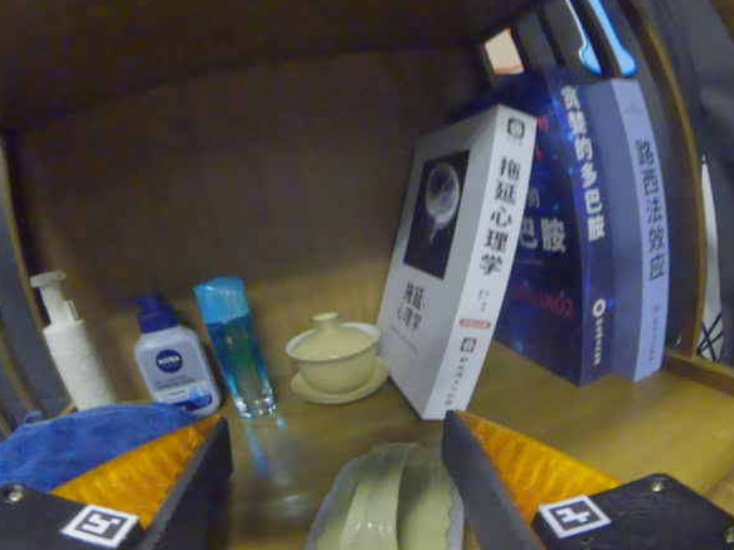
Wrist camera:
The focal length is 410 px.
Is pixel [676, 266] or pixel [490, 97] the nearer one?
pixel [676, 266]

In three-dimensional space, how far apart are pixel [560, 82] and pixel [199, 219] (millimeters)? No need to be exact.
346

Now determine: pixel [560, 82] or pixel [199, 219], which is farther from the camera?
pixel [199, 219]

